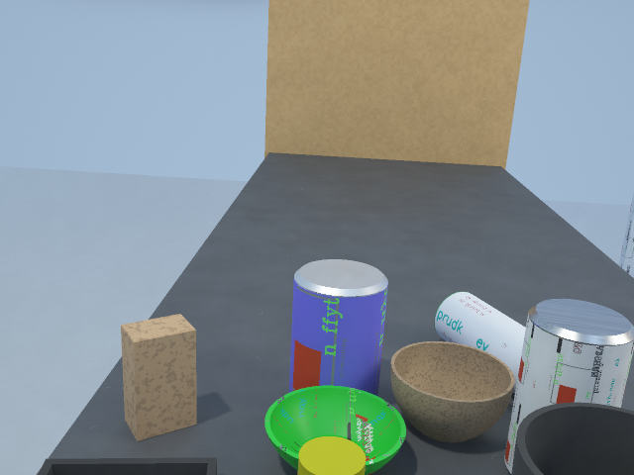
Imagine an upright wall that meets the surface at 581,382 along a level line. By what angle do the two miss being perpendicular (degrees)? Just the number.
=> 90
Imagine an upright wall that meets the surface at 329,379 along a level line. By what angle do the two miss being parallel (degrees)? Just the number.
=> 0
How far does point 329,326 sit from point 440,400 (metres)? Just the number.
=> 0.095
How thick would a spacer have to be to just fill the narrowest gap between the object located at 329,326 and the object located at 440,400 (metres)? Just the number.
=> 0.010
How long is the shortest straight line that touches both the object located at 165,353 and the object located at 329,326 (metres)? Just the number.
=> 0.079
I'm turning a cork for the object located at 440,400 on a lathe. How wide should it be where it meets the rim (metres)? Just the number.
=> 0.088
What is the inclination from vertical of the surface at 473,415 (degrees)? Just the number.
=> 7
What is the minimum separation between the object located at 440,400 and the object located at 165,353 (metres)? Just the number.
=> 0.147
